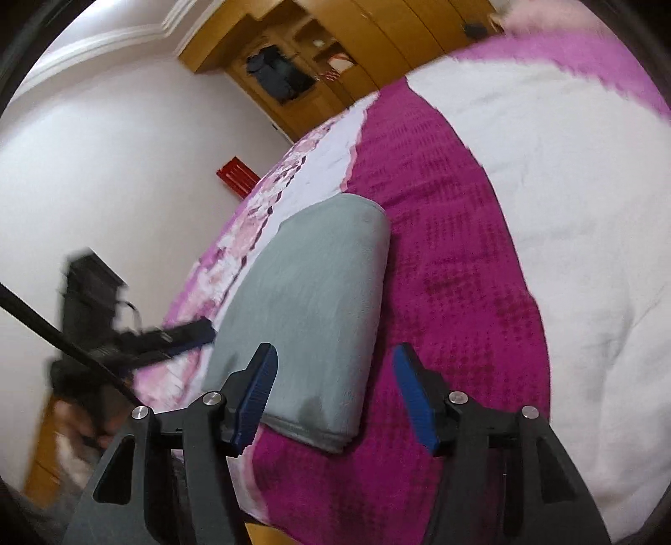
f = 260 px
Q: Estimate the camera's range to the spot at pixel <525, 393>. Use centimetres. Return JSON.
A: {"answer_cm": 7.8}
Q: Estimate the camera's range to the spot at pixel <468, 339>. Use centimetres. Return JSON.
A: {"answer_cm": 11.4}
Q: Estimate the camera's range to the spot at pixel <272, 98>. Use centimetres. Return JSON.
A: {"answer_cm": 272.9}
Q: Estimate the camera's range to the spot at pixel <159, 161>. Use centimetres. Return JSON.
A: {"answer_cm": 160.8}
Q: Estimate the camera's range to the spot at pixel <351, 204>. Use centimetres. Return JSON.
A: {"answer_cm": 20.6}
